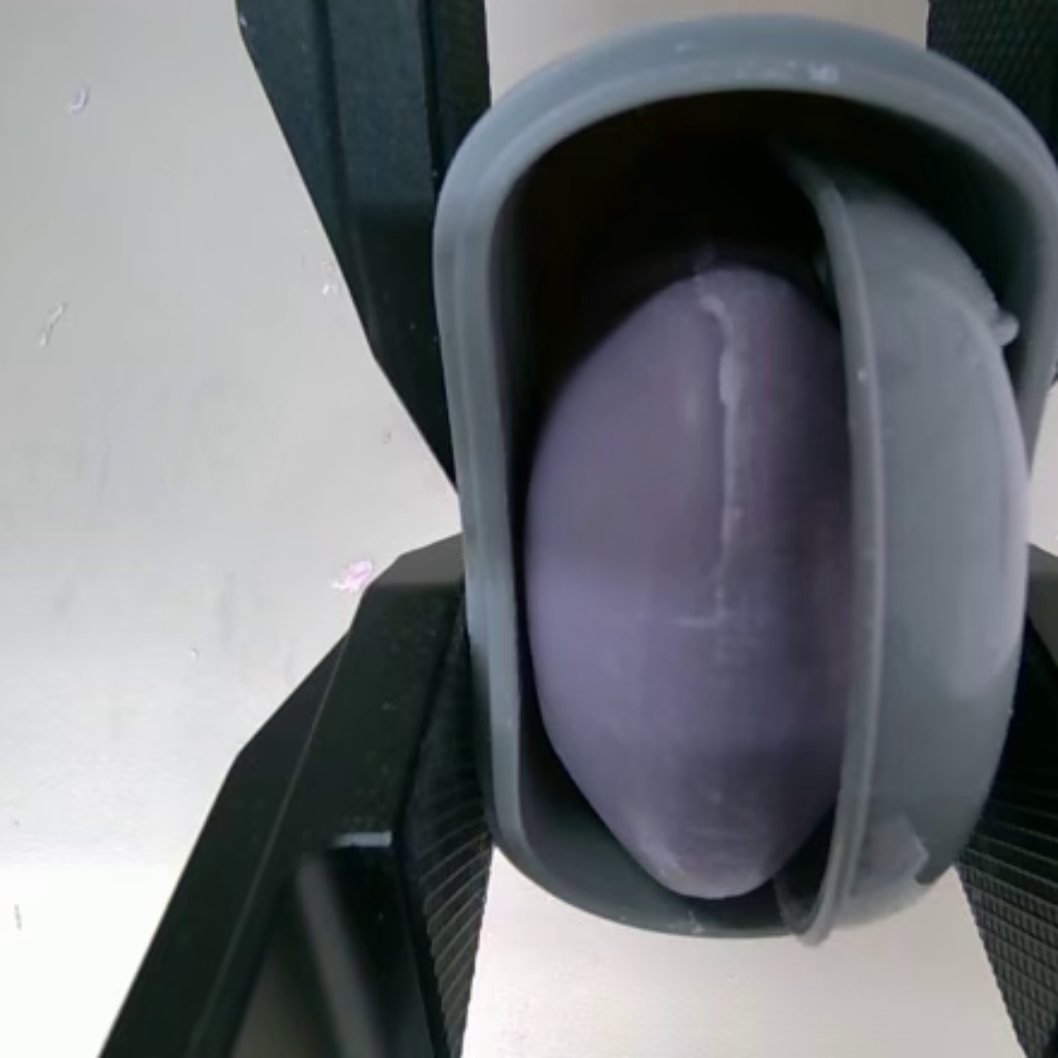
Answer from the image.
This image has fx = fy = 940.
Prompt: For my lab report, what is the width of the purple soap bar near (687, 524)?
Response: About 0.021 metres.

